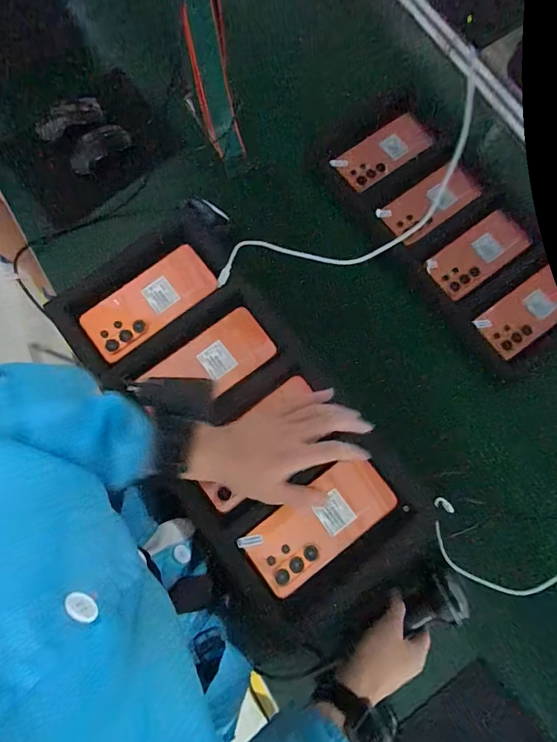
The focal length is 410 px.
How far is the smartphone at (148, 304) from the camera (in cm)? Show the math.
Opposite edges: (92, 342), (203, 261)
Actual span across the view ≈ 17.3 cm
Span in the image = √((203 − 92)² + (342 − 261)²) = 137 px
Depth = focal length × actual span / span in the image = 410 × 17.3 / 137 = 51.8 cm
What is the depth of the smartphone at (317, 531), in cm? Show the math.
Opposite edges: (259, 572), (380, 475)
Actual span across the view ≈ 17.4 cm
Span in the image = √((380 − 259)² + (572 − 475)²) = 155 px
Depth = focal length × actual span / span in the image = 410 × 17.4 / 155 = 46.0 cm
